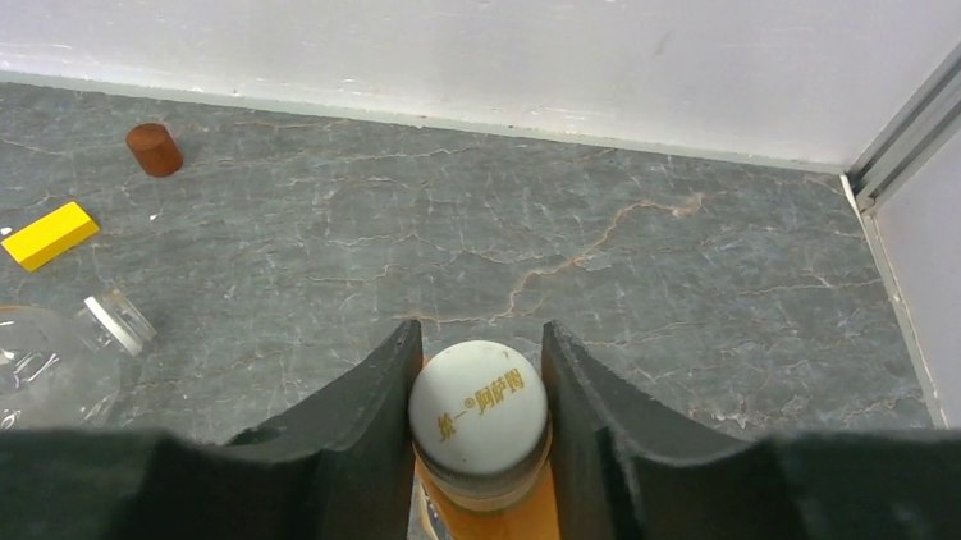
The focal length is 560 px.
Would a small rightward shift of the gripper, as seen by the wrist camera, take it toward or away from the small dark brown cylinder at (x=150, y=141)? Answer: Away from
Reading the scene left to right like a line of text, which comes first, the small round white plastic cap at (x=477, y=401) or the yellow block at (x=63, y=227)? Answer: The yellow block
If this photo were printed on thin paper and held up to a light, would the small round white plastic cap at (x=477, y=401) look to the left or right of the yellow block at (x=63, y=227) when seen from the front? Answer: Right
For an observer way out past the small dark brown cylinder at (x=150, y=141) and the small round white plastic cap at (x=477, y=401), facing the camera, which would be the background object, the small round white plastic cap at (x=477, y=401) or the small dark brown cylinder at (x=150, y=141)? Answer: The small round white plastic cap
Reading the photo as a north-up map, which of the small round white plastic cap at (x=477, y=401) or the yellow block at (x=63, y=227) would you reach first when walking in from its southern edge? Answer: The small round white plastic cap
For a time-of-flight sensor at the lens, would the small round white plastic cap at (x=477, y=401) or the small dark brown cylinder at (x=150, y=141) return its echo later? Answer the small round white plastic cap at (x=477, y=401) or the small dark brown cylinder at (x=150, y=141). Answer: The small dark brown cylinder
